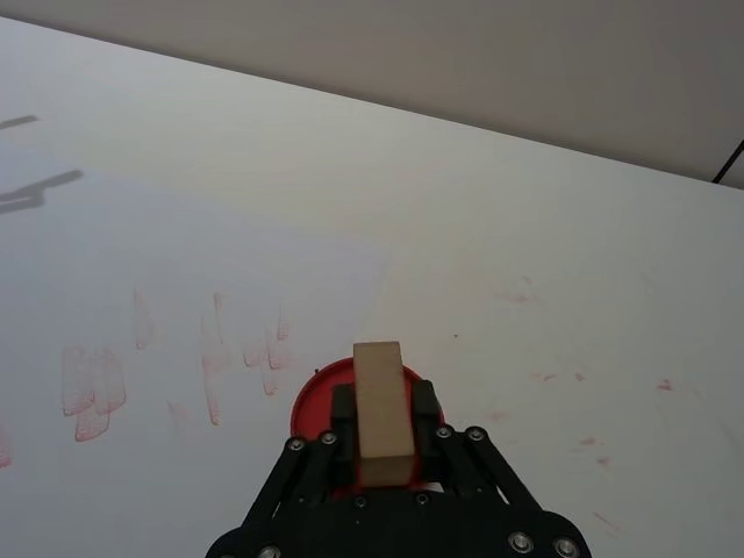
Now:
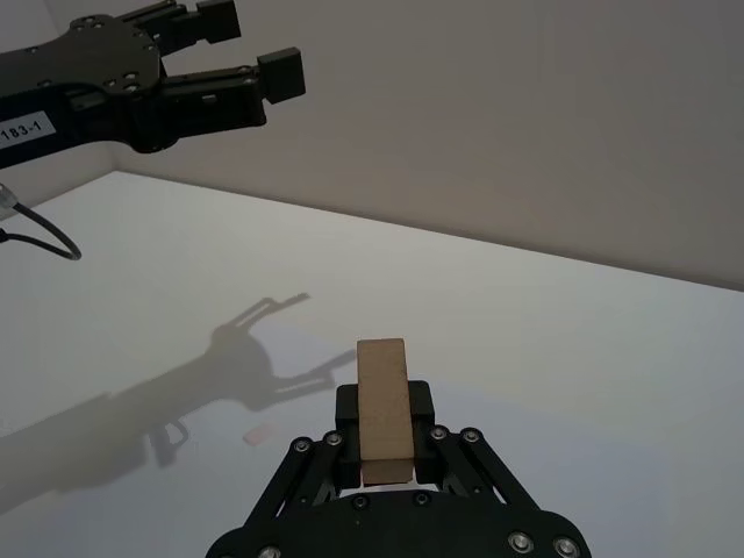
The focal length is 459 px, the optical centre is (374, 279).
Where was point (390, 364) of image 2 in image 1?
moved
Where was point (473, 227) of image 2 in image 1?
[250, 58]
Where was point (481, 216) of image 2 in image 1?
[256, 45]
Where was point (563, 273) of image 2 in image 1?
[335, 106]
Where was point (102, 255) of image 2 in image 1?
out of view
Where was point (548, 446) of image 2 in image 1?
[270, 249]
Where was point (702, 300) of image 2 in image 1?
[457, 132]
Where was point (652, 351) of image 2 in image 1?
[397, 171]
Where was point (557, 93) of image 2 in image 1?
out of view
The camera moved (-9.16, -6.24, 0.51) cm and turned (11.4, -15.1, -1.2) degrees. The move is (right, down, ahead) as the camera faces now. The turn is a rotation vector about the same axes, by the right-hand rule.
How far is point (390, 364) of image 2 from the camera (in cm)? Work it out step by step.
Match in image 1: it moved, so can't triangulate
Depth ≈ 16.1 cm
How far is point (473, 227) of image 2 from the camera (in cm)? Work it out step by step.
Match in image 1: (250, 58)
Lens distortion: small
Without the rotation = (250, 58) rotated by (-11.4, 15.1, 1.2) degrees = (382, 166)
Parallax in x = 382 - 473 = -91 px
Pixels from centre = 382 - 374 = 8 px
Depth = (focal length · move right - pixels from centre · move ahead) / parallax = (459 · (-9.16) - 8 · 0.51) / (-91) = (-4204.44 - 4.08) / (-91) = -4208.52 / (-91) = 46.2 cm
